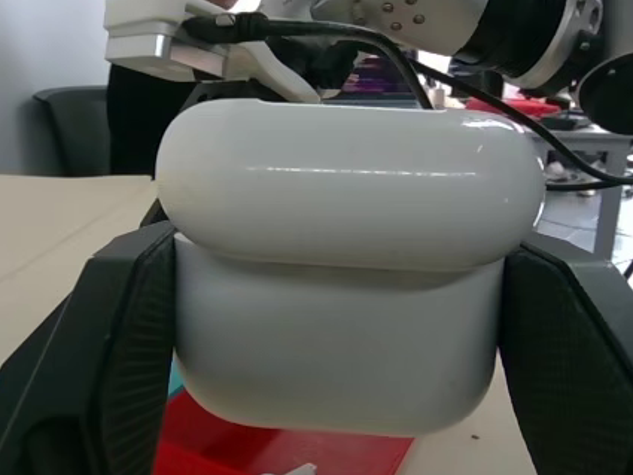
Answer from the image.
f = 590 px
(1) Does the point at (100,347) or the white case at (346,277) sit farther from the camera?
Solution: the white case at (346,277)
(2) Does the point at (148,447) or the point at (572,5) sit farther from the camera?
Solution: the point at (572,5)
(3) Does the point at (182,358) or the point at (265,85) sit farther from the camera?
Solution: the point at (265,85)
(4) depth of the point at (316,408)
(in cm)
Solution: about 9.2 cm
